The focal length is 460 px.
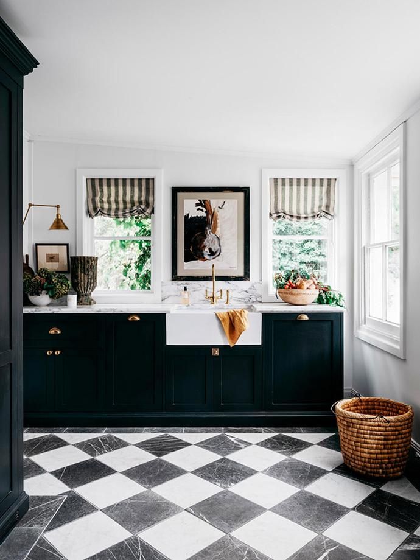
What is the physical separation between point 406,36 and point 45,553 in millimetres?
3039

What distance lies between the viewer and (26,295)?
4121 mm

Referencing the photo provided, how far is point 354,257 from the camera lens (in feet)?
14.5

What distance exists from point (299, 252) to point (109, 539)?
3.15 m

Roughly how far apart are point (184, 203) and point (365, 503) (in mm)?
2964

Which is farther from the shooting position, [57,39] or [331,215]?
[331,215]

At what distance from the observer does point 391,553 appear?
82.0 inches

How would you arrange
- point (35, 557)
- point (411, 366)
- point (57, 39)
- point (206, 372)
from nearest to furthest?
point (35, 557)
point (57, 39)
point (411, 366)
point (206, 372)

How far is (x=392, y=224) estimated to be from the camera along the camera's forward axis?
3.68m

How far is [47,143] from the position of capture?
14.3 feet

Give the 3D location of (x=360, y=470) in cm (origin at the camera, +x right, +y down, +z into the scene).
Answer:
(95, 120, 288)

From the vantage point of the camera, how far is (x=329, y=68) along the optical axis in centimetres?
268

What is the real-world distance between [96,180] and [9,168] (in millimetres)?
2182

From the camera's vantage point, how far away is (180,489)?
2713 millimetres

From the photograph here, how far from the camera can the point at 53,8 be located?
214 centimetres

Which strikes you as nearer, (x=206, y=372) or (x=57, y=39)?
(x=57, y=39)

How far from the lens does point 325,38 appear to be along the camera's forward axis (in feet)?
7.72

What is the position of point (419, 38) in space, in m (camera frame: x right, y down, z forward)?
(1.07, -1.23, 2.32)

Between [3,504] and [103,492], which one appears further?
[103,492]

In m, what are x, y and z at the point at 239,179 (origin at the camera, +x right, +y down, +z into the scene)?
(0.29, -0.99, 4.47)

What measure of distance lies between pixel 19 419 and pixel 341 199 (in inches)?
136

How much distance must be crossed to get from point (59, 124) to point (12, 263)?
2.08m

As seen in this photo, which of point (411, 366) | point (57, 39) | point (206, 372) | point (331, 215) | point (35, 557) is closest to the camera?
point (35, 557)
